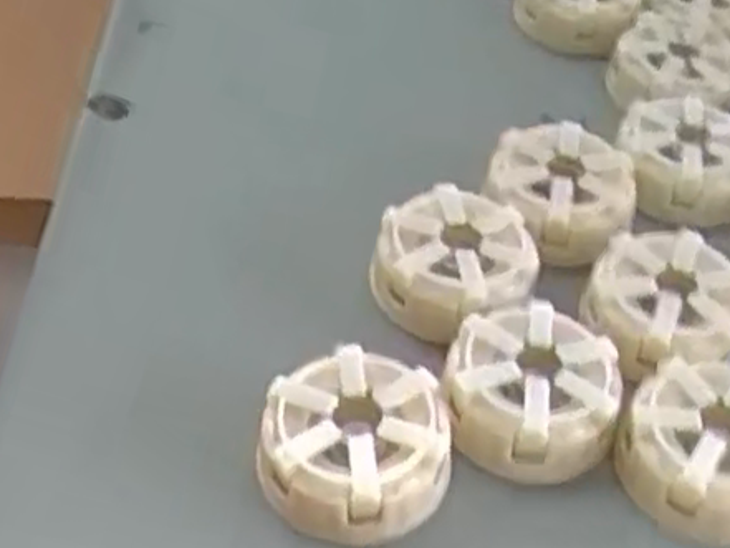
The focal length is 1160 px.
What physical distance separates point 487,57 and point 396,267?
0.602ft

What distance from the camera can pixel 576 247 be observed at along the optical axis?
45.1 cm

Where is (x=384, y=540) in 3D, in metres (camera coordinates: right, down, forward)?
(0.006, 0.085, 0.372)

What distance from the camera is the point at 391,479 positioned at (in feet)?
1.179

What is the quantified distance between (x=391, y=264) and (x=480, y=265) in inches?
1.31

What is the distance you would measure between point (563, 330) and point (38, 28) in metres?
0.683

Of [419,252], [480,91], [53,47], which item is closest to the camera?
[419,252]

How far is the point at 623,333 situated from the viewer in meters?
0.416

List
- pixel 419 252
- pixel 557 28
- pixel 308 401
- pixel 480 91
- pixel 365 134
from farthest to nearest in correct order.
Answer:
1. pixel 365 134
2. pixel 480 91
3. pixel 557 28
4. pixel 419 252
5. pixel 308 401

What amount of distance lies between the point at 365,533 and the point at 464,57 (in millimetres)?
277

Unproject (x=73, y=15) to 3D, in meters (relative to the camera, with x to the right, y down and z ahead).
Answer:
(-0.232, -0.206, 0.941)

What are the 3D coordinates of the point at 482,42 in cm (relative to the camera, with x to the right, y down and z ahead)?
(5.7, -11.2, 55.5)

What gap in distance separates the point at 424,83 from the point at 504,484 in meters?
0.268

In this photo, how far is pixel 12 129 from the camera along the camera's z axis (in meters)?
0.997

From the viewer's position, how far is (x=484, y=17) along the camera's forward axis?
53.9 centimetres

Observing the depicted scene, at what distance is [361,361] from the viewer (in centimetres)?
39.4

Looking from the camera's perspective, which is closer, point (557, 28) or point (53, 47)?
point (557, 28)

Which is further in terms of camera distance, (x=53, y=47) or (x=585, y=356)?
(x=53, y=47)

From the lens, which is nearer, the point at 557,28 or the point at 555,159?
the point at 555,159

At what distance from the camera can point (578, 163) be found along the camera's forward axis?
1.499 ft

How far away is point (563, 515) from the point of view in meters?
0.383

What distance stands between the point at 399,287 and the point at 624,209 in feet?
0.324

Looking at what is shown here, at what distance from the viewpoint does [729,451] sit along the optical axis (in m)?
0.371
